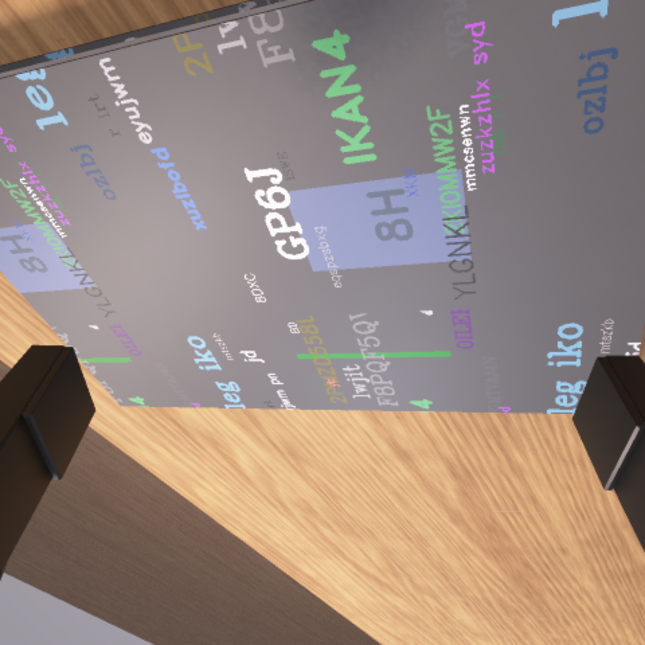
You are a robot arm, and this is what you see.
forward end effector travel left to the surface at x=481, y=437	67 mm
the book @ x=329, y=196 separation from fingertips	49 mm
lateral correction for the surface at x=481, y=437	right
